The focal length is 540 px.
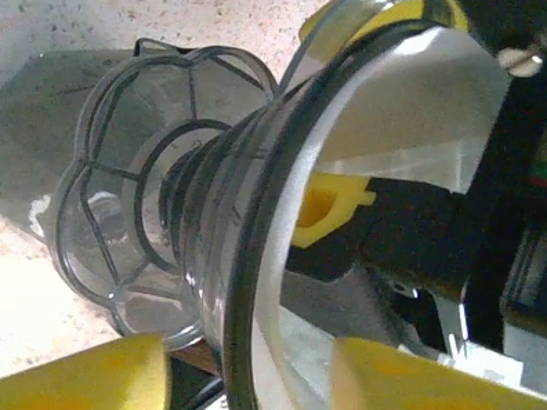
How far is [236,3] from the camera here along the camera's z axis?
29.1 cm

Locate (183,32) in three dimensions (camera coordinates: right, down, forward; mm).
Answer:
(-47, -89, 271)

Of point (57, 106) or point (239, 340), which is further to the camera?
point (57, 106)

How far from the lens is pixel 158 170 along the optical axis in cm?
15.6

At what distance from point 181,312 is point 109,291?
2.6cm

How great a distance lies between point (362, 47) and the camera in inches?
3.78

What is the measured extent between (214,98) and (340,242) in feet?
0.244

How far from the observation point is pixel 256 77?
0.175 metres

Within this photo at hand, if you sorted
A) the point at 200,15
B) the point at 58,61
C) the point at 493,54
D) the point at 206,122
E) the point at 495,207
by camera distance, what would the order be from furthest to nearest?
the point at 200,15 → the point at 58,61 → the point at 206,122 → the point at 495,207 → the point at 493,54

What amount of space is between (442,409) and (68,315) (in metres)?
0.218

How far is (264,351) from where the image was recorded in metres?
0.093

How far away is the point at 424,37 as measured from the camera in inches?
4.23

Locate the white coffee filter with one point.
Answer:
[419,100]

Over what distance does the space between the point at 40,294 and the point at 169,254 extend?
112mm

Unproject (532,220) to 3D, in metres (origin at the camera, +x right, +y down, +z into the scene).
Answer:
(0.047, 0.003, 0.102)

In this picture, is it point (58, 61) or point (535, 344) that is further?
point (58, 61)

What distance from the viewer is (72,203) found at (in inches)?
5.64

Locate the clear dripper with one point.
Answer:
(142,210)

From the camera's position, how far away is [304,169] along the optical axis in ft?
0.287
